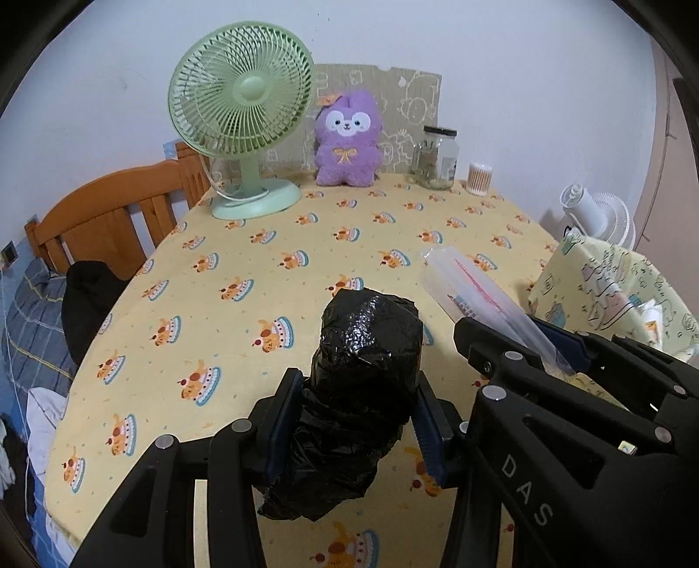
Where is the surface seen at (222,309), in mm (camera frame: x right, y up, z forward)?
(-128, -4, 243)

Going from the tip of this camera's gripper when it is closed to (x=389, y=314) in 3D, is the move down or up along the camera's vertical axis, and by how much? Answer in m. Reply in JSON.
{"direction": "up", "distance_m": 0.031}

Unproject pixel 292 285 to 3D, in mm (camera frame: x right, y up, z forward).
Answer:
(-61, 20, 271)

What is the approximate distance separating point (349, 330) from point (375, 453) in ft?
0.16

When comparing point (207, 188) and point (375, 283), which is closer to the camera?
point (375, 283)

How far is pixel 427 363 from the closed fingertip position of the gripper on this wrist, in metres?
0.09

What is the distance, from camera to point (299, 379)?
10.0 centimetres

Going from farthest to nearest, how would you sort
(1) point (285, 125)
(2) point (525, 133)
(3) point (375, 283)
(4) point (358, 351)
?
(2) point (525, 133) > (1) point (285, 125) > (3) point (375, 283) > (4) point (358, 351)

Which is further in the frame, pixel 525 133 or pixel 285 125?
pixel 525 133

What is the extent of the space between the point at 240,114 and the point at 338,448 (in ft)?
1.22

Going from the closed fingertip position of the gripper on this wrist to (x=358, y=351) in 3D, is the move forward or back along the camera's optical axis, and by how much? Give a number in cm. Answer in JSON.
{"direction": "back", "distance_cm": 4.3}

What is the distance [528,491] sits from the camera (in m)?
0.03

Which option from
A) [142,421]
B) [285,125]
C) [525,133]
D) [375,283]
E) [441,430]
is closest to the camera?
[441,430]

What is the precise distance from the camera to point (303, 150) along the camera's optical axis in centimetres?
54.6

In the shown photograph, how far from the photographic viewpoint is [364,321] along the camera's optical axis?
0.09 m

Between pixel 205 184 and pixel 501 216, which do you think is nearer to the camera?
pixel 501 216

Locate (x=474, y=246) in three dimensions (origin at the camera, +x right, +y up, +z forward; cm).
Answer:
(17.0, 8.2, 34.3)

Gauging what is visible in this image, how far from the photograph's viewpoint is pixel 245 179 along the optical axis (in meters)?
0.42

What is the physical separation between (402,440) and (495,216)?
0.45 m

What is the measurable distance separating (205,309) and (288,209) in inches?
9.65

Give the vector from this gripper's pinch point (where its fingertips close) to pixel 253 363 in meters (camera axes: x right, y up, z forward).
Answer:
(-0.078, -0.011, 0.069)

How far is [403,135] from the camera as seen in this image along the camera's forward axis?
540 millimetres

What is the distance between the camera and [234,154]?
31.2 cm

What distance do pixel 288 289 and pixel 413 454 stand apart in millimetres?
193

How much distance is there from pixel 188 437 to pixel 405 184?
22.79 inches

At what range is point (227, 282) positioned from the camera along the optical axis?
0.28 meters

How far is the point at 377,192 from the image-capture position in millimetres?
483
